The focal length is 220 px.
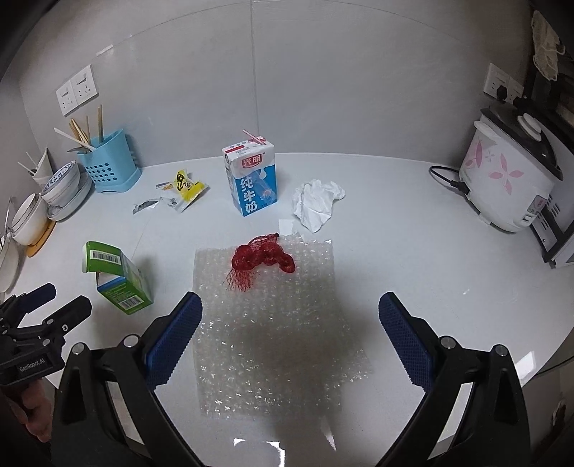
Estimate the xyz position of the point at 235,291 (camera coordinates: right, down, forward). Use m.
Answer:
(-0.071, 0.071, 0.263)

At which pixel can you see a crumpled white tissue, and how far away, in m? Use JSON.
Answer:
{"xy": [318, 203], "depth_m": 0.338}

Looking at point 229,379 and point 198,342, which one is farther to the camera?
point 198,342

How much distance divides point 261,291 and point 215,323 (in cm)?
6.9

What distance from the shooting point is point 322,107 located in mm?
380

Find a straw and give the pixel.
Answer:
[254,137]

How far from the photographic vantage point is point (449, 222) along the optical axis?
0.339m

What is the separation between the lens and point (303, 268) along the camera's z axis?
283 millimetres

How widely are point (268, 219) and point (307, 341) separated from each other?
7.49 inches

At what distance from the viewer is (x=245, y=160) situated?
276 mm

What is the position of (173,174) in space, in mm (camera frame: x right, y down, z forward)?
(-267, -133, 431)

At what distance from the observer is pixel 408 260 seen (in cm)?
29.0

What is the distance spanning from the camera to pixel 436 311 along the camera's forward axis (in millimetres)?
237

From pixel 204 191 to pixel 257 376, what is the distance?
0.325m

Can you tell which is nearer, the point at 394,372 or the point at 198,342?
the point at 394,372

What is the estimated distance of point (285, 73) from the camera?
32.4 centimetres

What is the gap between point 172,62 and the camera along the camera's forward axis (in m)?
0.276

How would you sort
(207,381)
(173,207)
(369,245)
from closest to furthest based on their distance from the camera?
(207,381), (369,245), (173,207)

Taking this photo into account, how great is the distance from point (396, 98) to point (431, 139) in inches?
5.63

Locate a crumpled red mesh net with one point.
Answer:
(260, 260)
